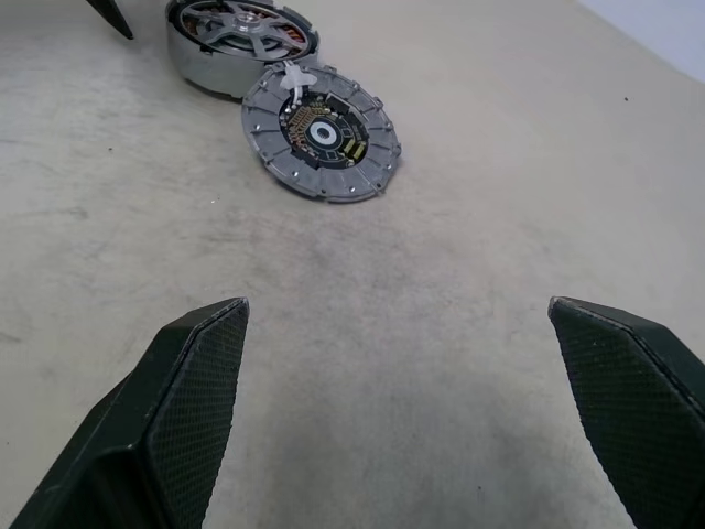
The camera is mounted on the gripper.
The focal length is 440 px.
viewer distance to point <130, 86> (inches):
8.6
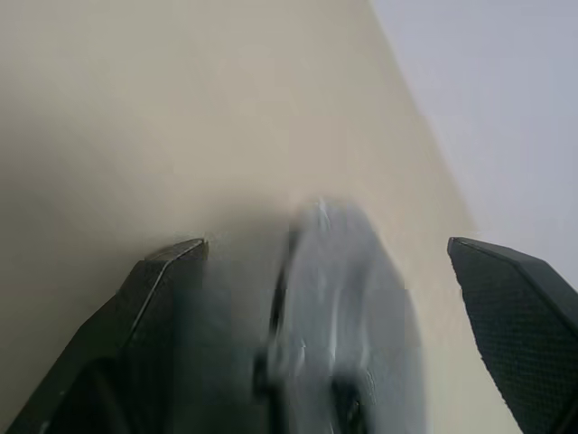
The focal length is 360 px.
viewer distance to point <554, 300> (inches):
2.5
